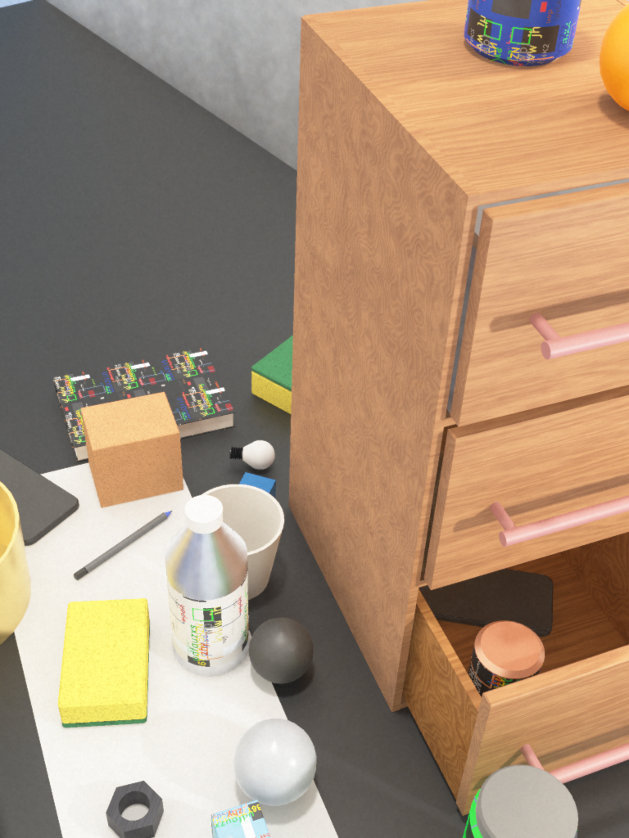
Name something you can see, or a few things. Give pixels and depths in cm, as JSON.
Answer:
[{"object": "ball", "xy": [274, 762], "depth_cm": 82.1}, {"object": "pen", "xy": [121, 545], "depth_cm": 104.9}]

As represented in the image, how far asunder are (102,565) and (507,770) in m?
0.463

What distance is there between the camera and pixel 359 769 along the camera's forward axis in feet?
2.911

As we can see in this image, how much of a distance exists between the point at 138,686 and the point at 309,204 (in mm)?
423

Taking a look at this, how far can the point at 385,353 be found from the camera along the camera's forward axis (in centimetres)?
75.5

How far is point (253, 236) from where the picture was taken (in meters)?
1.481

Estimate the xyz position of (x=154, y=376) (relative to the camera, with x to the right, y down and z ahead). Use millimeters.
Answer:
(-182, -49, 1218)

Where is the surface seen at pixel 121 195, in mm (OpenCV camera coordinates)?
(-279, -325, 1550)

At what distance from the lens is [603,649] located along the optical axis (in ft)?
3.191

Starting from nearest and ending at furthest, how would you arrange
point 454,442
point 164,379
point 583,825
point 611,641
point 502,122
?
1. point 502,122
2. point 454,442
3. point 583,825
4. point 611,641
5. point 164,379

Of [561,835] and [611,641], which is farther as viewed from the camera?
[611,641]

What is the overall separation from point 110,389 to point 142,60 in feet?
2.953

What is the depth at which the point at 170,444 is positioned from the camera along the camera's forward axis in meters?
1.068

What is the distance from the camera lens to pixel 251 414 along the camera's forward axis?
1208mm

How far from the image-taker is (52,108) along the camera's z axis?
5.717ft

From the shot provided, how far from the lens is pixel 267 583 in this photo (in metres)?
1.024

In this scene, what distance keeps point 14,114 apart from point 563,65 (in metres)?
1.224

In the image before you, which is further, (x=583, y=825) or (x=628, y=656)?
(x=583, y=825)
